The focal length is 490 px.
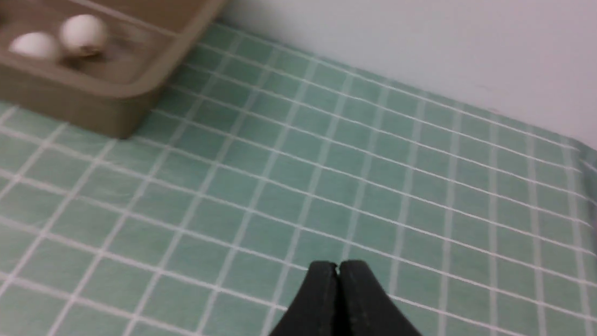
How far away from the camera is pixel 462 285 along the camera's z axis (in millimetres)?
443

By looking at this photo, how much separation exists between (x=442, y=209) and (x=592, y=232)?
0.178m

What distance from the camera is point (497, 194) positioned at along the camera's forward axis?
20.73 inches

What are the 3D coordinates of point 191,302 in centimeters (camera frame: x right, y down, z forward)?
(-8.3, 10.4, 38.3)

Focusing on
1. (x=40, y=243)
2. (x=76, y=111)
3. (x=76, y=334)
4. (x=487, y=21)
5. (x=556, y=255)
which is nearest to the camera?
(x=76, y=334)

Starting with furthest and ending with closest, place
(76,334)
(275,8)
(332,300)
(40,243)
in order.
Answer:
(275,8), (40,243), (76,334), (332,300)

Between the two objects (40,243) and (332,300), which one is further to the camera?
(40,243)

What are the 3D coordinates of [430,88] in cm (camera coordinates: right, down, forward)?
(16.7, -10.0, 61.1)

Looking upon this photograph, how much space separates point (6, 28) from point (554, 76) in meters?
0.602

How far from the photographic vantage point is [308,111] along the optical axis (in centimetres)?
54.6

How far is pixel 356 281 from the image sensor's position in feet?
0.332

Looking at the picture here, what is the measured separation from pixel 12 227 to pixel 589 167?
635 mm

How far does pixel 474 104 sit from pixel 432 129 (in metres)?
0.085

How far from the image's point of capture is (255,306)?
1.284ft

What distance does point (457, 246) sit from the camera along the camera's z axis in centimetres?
47.0

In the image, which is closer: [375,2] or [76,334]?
[76,334]

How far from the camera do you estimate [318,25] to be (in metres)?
0.585

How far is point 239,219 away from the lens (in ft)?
1.440

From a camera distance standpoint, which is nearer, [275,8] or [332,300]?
[332,300]

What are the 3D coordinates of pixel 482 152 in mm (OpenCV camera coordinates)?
(216, -18, 564)

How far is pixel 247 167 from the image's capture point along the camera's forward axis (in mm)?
478

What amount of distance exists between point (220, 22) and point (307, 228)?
30.5cm

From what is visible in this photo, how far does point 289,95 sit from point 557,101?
325 mm
